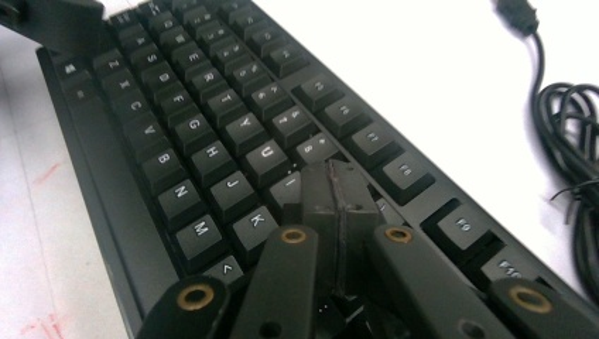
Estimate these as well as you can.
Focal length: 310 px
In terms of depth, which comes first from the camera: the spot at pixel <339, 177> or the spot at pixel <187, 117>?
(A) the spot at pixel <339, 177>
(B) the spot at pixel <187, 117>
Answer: A
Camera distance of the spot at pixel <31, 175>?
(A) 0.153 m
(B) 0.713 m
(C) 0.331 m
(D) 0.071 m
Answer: A
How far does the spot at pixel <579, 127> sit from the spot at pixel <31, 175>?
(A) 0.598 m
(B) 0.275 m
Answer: B
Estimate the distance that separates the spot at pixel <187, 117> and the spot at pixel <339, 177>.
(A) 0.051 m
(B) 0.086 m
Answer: B
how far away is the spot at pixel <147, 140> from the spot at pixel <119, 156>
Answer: 0.014 m.
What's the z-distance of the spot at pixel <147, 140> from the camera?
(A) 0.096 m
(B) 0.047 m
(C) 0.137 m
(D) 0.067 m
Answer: C
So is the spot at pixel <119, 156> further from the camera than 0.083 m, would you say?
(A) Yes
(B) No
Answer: A
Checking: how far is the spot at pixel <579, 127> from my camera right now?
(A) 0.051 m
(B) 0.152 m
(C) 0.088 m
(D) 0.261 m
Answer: B
